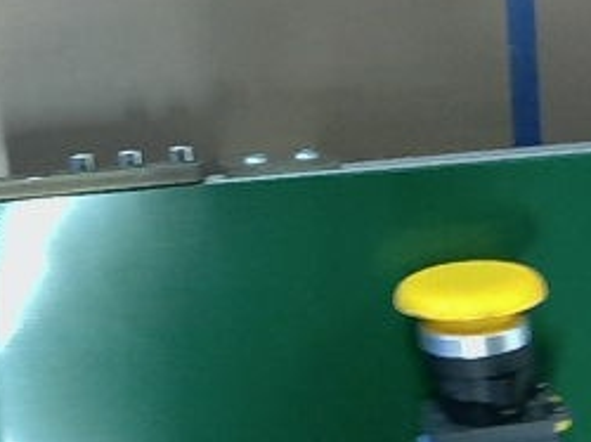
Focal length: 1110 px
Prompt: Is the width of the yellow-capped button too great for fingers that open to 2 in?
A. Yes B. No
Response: B. No

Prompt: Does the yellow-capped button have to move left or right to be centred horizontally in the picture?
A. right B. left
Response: B. left

